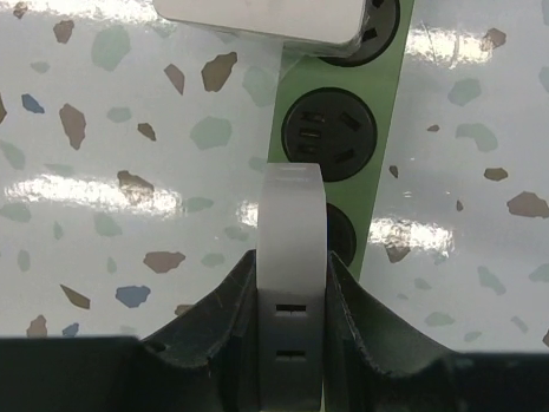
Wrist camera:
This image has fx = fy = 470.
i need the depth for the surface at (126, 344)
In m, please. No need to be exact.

0.04

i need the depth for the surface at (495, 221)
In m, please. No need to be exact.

0.21

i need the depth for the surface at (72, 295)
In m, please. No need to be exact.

0.25

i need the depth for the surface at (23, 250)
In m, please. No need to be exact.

0.24

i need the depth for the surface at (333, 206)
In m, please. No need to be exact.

0.19

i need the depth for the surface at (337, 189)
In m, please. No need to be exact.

0.18

